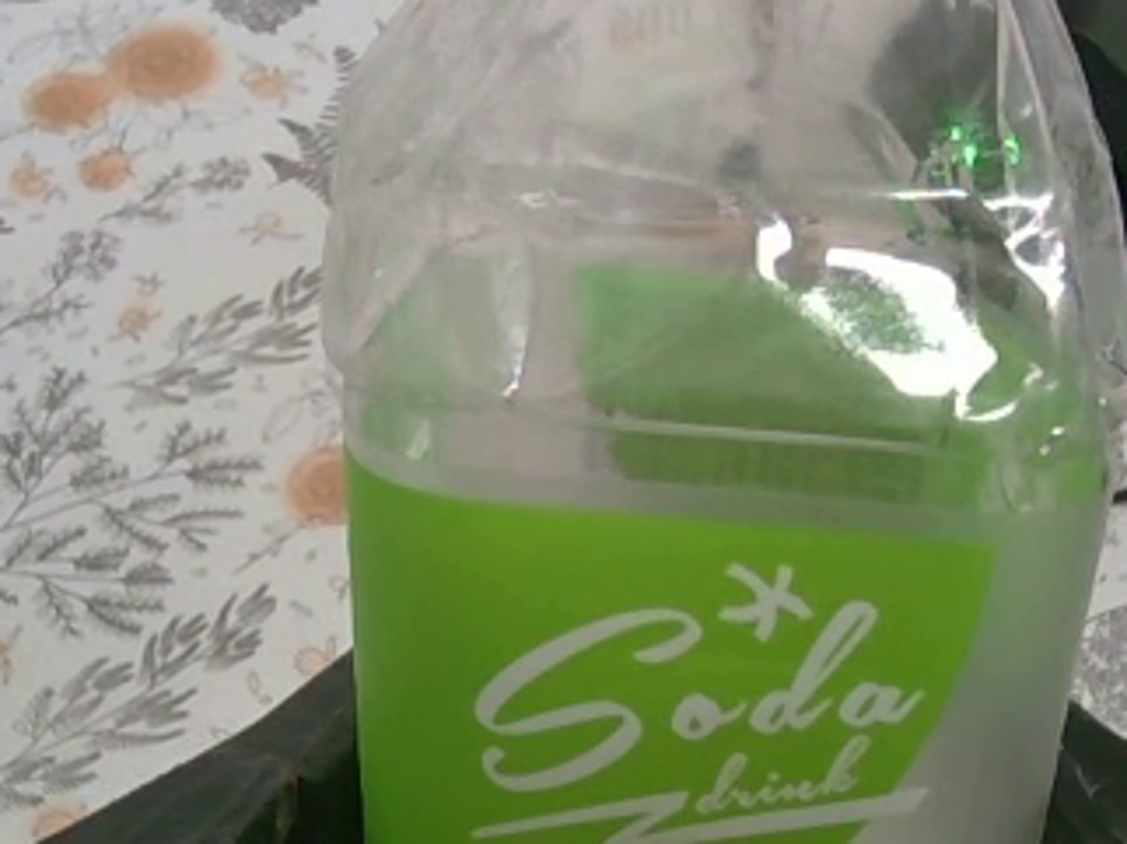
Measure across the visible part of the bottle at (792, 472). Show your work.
True size ≈ 4.9 cm
Endpoints: (351, 472), (1111, 472)
Apparent size = 1111 - 351 = 760 px
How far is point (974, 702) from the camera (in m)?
0.088
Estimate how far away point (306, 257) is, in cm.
52.0
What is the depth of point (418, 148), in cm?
8.8
